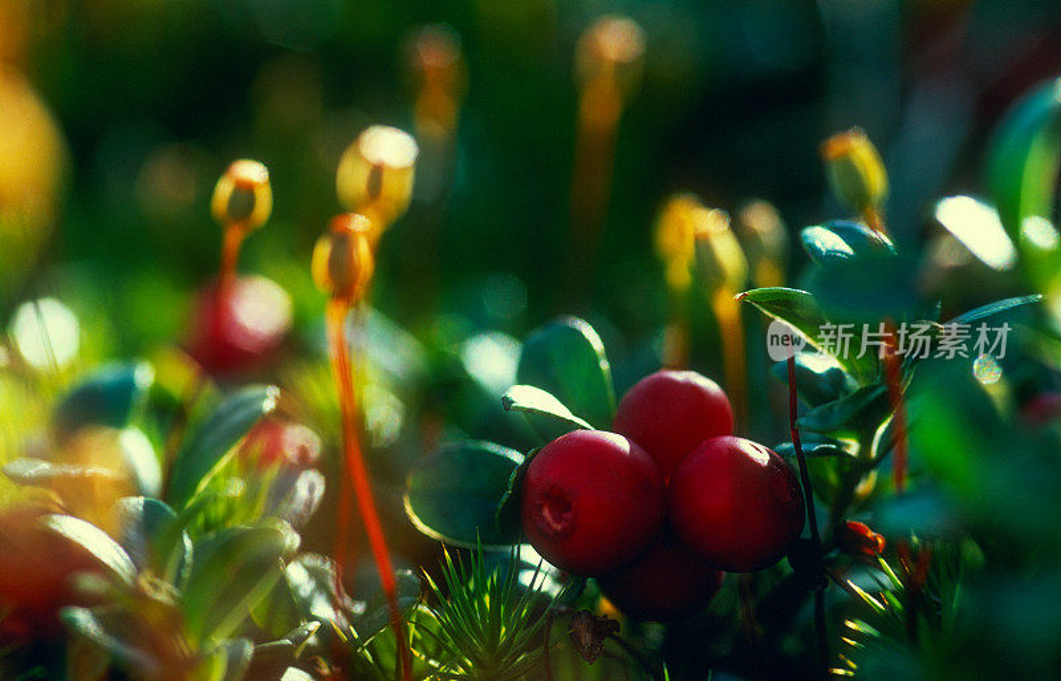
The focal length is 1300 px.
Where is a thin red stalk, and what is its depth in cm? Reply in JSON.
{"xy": [809, 514], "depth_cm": 7.2}
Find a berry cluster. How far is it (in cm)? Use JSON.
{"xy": [662, 498], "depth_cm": 7.3}
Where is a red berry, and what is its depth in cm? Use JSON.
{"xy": [592, 502], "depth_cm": 6.9}
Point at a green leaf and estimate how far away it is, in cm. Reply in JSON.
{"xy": [808, 324], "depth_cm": 7.3}
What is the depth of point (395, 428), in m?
0.100
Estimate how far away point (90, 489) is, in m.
0.080
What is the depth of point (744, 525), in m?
0.070
